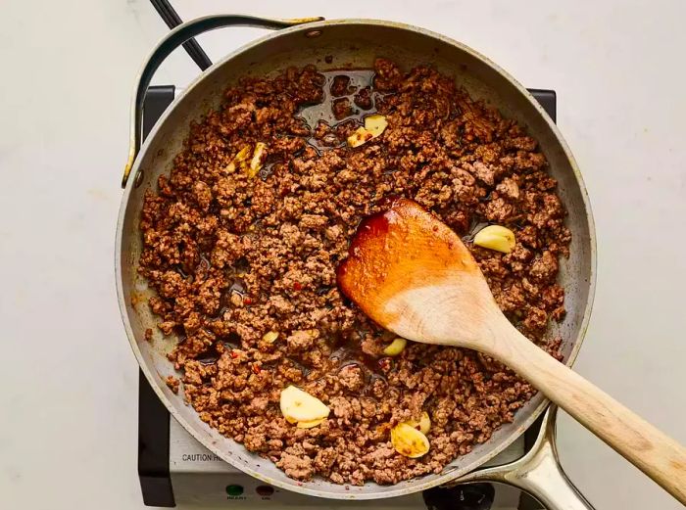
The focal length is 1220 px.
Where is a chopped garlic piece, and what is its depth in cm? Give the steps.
Location: (301, 405)
Edge pixels: (280, 398), (327, 415)
Apparent size = sqrt((327 - 280)**2 + (415 - 398)**2) = 50 px
Actual size ~ 3.2 cm
Distance from the camera = focal length * actual size / apparent size = 1220 * 3.2 / 50 = 78.1 cm
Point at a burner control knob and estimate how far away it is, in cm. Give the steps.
Location: (461, 497)
Edge pixels: (424, 499), (495, 494)
Apparent size = sqrt((495 - 424)**2 + (499 - 494)**2) = 71 px
Actual size ~ 4.6 cm
Distance from the camera = focal length * actual size / apparent size = 1220 * 4.6 / 71 = 79.0 cm
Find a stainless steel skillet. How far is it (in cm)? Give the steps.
Location: (355, 55)
Edge pixels: (171, 35), (582, 505)
Apparent size = sqrt((582 - 171)**2 + (505 - 35)**2) = 624 px
Actual size ~ 40.7 cm
Distance from the camera = focal length * actual size / apparent size = 1220 * 40.7 / 624 = 79.6 cm
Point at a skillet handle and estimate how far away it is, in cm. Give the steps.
Location: (174, 44)
Edge pixels: (122, 179), (319, 17)
Apparent size = sqrt((319 - 122)**2 + (179 - 17)**2) = 255 px
Actual size ~ 15.7 cm
Distance from the camera = focal length * actual size / apparent size = 1220 * 15.7 / 255 = 75.1 cm
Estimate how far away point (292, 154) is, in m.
0.811
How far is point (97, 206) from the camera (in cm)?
87.5
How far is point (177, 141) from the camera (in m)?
0.809
